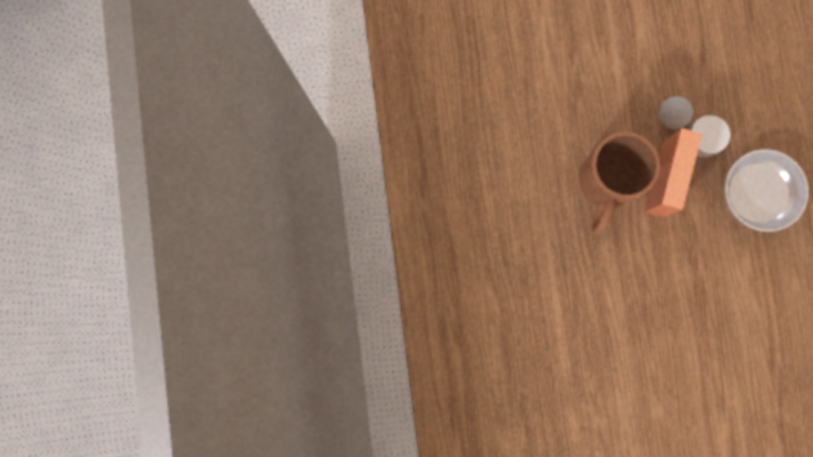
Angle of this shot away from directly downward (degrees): 6°
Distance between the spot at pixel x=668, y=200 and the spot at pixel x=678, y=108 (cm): 12 cm
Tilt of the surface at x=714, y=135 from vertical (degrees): 90°
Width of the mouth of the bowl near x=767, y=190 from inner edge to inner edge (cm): 9 cm
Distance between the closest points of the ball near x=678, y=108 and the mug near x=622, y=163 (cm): 6 cm
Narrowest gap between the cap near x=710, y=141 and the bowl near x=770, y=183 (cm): 2 cm
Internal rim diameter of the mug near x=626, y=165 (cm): 7 cm
